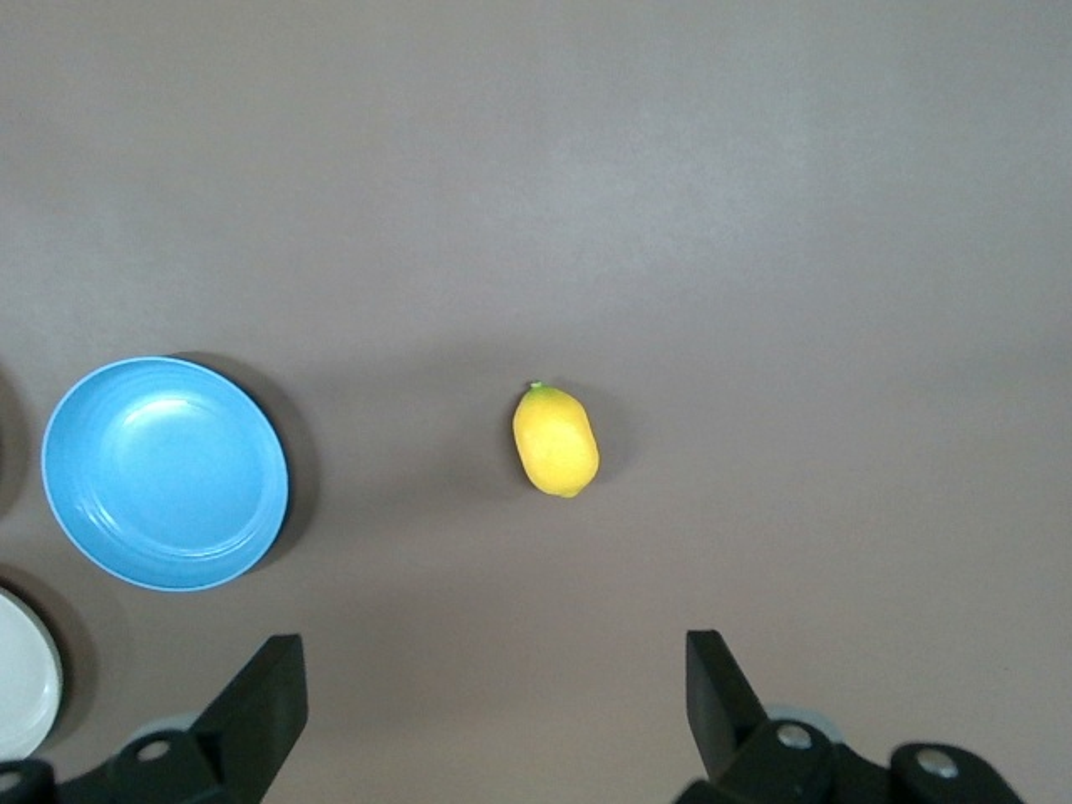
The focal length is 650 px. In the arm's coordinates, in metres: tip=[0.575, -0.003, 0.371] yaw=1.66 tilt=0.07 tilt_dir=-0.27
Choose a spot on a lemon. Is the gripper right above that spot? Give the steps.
Lemon: at (553, 431)
Spot straight below the gripper: (532, 404)
Error right in the picture ≈ 0.016 m
Error up in the picture ≈ -0.017 m
Picture right, in the arm's axes = (cos(yaw), sin(yaw)) = (cos(1.66), sin(1.66)) = (-0.089, 0.996)
Picture up, in the arm's axes = (-sin(yaw), cos(yaw)) = (-0.996, -0.089)
Move = error right × picture right + error up × picture up = 0.016 × (-0.089, 0.996) + (-0.017) × (-0.996, -0.089) = (0.016, 0.017) m
Goal = tip + move = (0.575, -0.003) + (0.016, 0.017) = (0.591, 0.014) m
Distance to move = √(0.016² + 0.017²) = 0.023 m
Lined up (within 0.02 m)? 0.023 ≥ 0.02, so no
